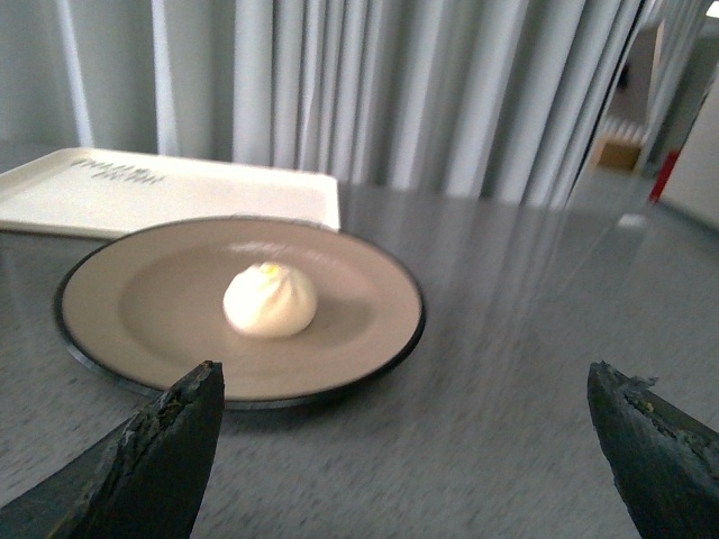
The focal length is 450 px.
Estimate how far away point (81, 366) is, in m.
0.269
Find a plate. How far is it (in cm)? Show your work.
Position in the image: (138, 308)
Edges: (56, 312), (424, 312)
Size in pixels = 424 - 56 = 368 px
Actual size ≈ 20.9 cm
Depth = focal length * actual size / size in pixels = 450 * 20.9 / 368 = 25.6 cm
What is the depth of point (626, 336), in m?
0.404
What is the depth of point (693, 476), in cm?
7.0
